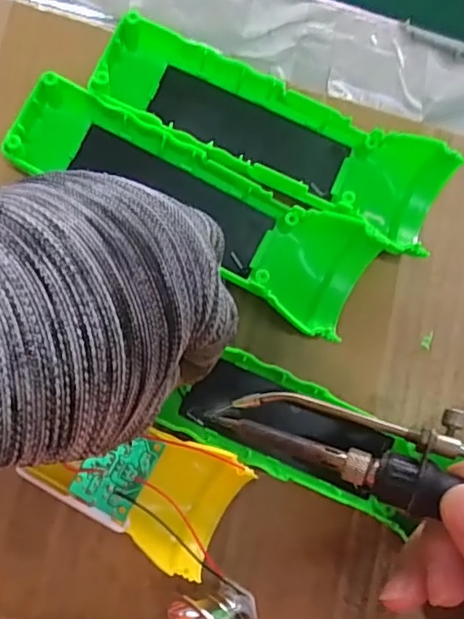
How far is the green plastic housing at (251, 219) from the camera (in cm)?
24.9
